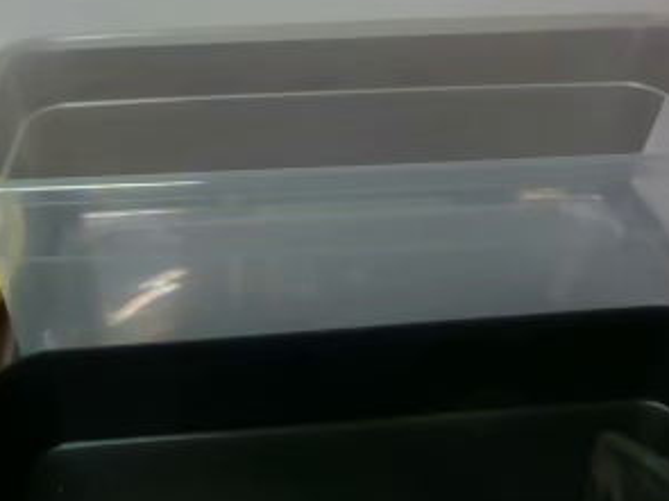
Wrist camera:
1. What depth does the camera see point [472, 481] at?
270mm.
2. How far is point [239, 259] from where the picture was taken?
269mm.
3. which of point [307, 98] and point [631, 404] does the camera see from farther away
Point [307, 98].
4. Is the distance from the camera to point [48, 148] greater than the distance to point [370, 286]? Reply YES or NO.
YES.
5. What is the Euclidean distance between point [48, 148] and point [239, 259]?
135mm.
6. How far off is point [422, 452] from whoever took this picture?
277mm.
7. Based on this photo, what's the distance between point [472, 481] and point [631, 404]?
75mm.
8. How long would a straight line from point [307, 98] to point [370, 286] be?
118mm.
